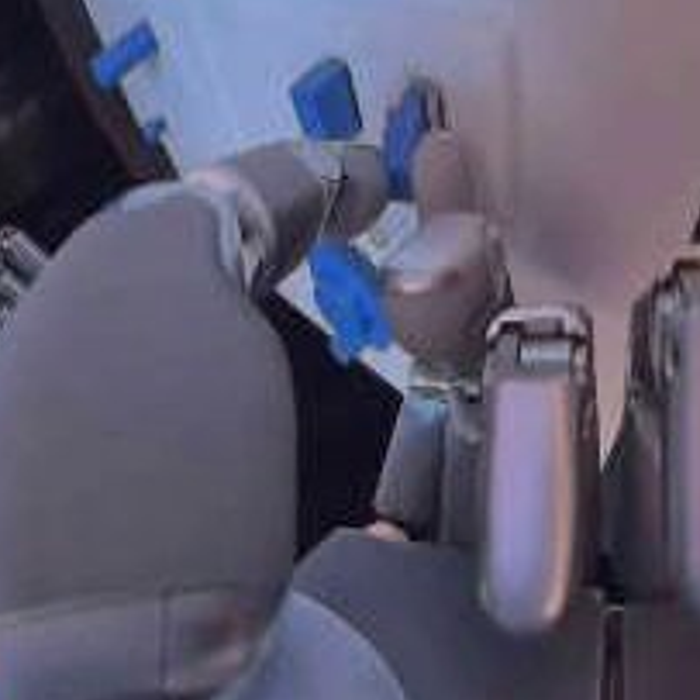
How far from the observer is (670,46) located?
70 millimetres

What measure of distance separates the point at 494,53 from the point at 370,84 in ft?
0.14

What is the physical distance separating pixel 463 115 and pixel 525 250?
4.0cm

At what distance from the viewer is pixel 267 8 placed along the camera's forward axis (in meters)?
0.14

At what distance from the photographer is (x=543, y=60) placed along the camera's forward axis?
92mm

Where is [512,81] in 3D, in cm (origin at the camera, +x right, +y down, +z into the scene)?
(3.9, -5.1, 10.0)

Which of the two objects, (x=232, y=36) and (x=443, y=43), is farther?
(x=232, y=36)

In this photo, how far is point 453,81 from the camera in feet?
0.36

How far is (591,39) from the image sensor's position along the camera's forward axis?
0.267 feet

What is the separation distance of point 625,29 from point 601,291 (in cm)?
6.4

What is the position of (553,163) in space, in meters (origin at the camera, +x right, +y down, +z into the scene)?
(0.052, -0.037, 0.109)

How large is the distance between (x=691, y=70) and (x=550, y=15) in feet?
0.10

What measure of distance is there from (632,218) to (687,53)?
0.128ft

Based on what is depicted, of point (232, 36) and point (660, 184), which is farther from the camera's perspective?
point (232, 36)

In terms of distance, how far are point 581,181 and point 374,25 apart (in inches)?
2.59

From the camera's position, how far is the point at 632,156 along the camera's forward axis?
0.09 m

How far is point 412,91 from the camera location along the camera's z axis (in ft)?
0.37

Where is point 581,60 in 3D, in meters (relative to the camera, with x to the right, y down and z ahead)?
(0.051, -0.049, 0.086)

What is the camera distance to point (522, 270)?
0.460 feet

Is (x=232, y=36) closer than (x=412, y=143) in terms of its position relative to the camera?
No

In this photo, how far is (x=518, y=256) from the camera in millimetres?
138
